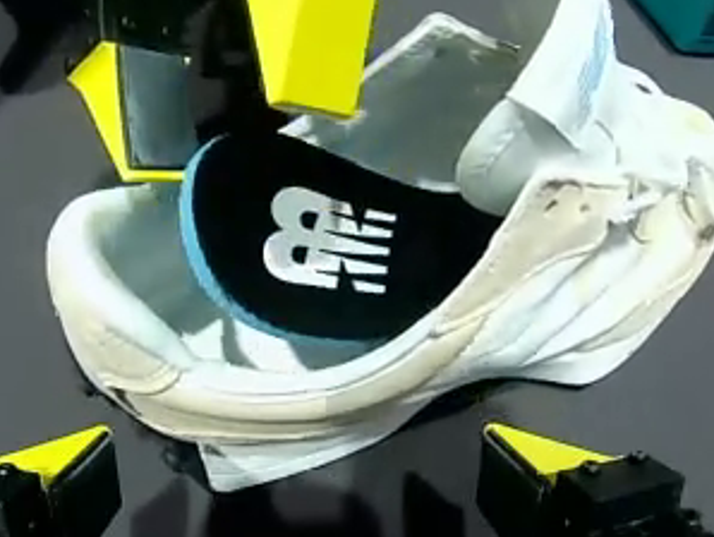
the tongue seen at [576, 17] z-depth = 3.3 inches
lens-to-surface at [97, 262] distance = 3.8 inches
distance between the surface at [581, 157] and the tongue seen at [576, 17] = 1.3 inches
